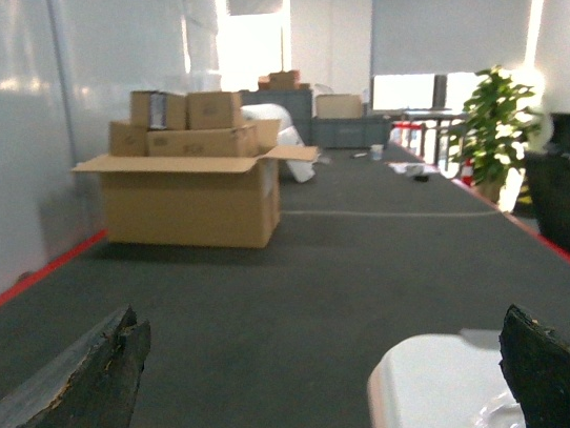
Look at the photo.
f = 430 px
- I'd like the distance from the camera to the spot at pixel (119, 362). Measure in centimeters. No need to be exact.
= 8
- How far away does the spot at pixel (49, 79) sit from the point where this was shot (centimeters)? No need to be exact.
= 110
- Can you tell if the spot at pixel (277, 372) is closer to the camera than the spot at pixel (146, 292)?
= yes
